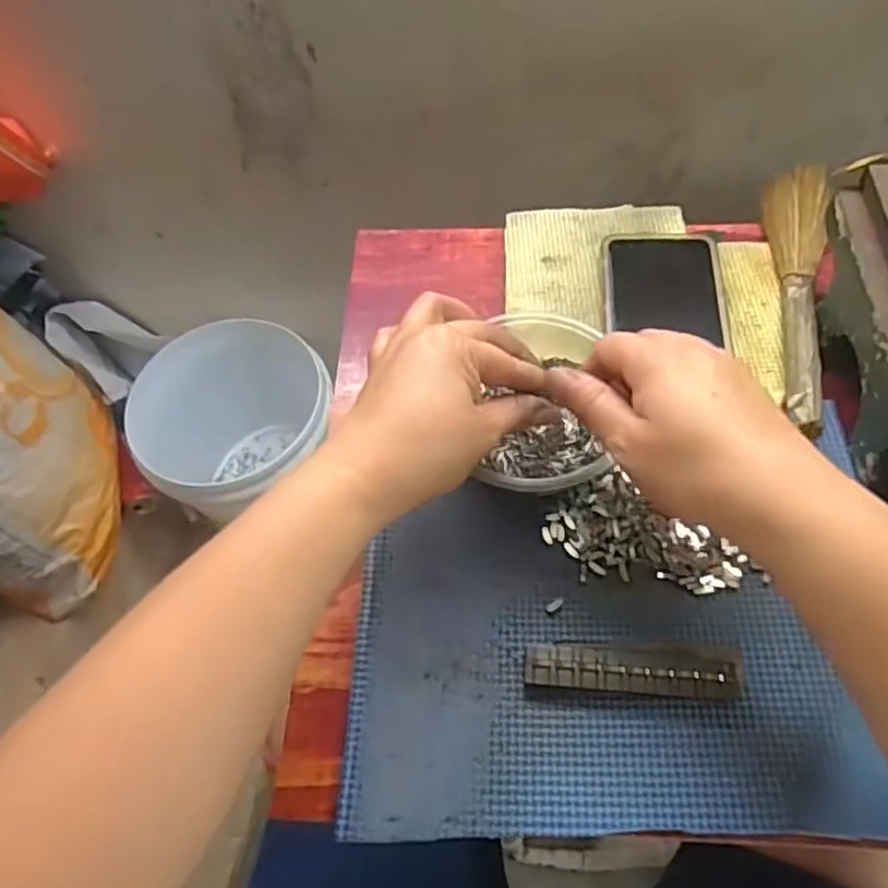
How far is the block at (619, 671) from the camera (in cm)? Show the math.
Edges: (524, 661), (743, 676)
Physical span parallel to the image plane ≈ 10.7 cm
Span in the image = √((743 − 524)² + (676 − 661)²) = 220 px
Focal length ≈ 700 px
Distance = focal length × physical span ÷ span in the image = 700 × 10.7 ÷ 220 = 34.0 cm
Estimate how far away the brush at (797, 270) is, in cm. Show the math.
Edges: (812, 164), (800, 430)
Physical span parallel to the image plane ≈ 17.1 cm
Span in the image = √((812 − 800)² + (430 − 164)²) = 266 px
Distance = focal length × physical span ÷ span in the image = 700 × 17.1 ÷ 266 = 45.0 cm
